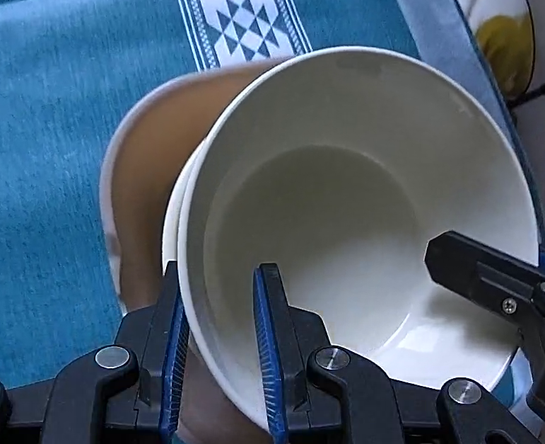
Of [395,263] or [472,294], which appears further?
[395,263]

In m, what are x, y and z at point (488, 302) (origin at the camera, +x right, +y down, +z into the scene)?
(0.065, 0.025, 0.118)

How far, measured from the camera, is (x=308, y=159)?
0.15 meters

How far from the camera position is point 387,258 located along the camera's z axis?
0.15m

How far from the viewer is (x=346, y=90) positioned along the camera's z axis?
0.13 metres

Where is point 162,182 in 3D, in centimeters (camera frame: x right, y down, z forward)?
(-3.6, -1.3, 14.0)

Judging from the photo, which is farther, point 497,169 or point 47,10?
point 47,10

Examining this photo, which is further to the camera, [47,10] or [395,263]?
[47,10]

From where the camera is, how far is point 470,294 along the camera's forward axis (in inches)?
4.94

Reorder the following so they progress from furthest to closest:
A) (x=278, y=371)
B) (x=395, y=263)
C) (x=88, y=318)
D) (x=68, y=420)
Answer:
(x=88, y=318) > (x=395, y=263) > (x=278, y=371) > (x=68, y=420)

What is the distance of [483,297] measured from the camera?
0.12 metres

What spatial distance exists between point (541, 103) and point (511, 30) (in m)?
0.27

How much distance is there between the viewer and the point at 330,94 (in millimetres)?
126

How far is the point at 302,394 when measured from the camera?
0.08 m

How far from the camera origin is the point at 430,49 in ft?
0.79

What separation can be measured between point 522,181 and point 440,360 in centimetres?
6.3

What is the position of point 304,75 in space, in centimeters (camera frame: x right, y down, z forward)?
(0.9, -4.0, 11.5)

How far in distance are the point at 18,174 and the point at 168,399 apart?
15.6cm

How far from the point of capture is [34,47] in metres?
0.19

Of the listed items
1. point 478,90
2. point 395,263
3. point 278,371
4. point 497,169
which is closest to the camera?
point 278,371

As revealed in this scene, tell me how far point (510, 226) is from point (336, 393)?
8.9 centimetres

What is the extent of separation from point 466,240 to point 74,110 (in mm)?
182

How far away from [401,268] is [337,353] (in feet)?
0.26
